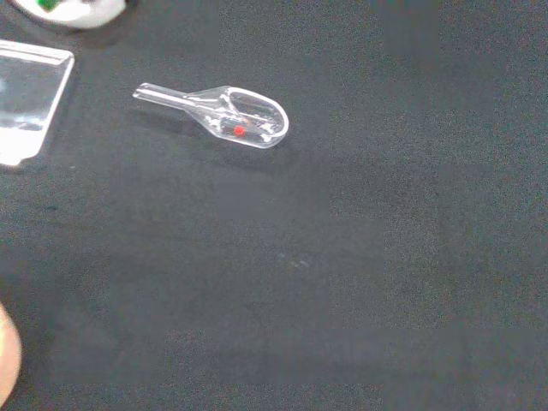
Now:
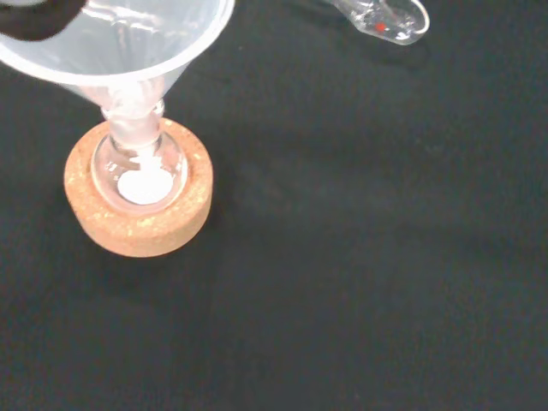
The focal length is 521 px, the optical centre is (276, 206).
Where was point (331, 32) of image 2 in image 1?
[184, 139]
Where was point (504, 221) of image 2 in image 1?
[383, 343]
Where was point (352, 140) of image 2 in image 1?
[204, 263]
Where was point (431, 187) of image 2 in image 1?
[297, 311]
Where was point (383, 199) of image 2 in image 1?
[240, 333]
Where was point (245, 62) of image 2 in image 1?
[78, 182]
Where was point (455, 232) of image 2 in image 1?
[326, 364]
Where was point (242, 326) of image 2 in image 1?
out of view
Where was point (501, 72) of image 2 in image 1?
[372, 168]
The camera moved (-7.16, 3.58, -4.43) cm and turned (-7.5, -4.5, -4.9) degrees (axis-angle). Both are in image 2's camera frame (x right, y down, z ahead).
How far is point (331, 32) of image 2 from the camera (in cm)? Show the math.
Same point in image 1: (184, 139)
Lens distortion: small
Without the rotation = (184, 139) rotated by (7.5, 4.5, 4.9) degrees = (233, 63)
Disparity in x = 233 - 331 = -98 px
Pixels from centre = 233 - 276 = -43 px
Depth = (focal length * move right - pixels from centre * move ahead) / disparity = (521 * (-7.16) - (-43) * (-4.43)) / (-98) = (-3730.36 - 190.49) / (-98) = -3920.85 / (-98) = 40.0 cm
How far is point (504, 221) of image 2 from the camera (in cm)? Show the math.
Same point in image 1: (383, 343)
Lens distortion: small
Without the rotation = (383, 343) rotated by (7.5, 4.5, 4.9) degrees = (414, 284)
Disparity in x = 414 - 504 = -90 px
Pixels from centre = 414 - 276 = 138 px
Depth = (focal length * move right - pixels from centre * move ahead) / disparity = (521 * (-7.16) - 138 * (-4.43)) / (-90) = (-3730.36 - (-611.34)) / (-90) = -3119.02 / (-90) = 34.7 cm
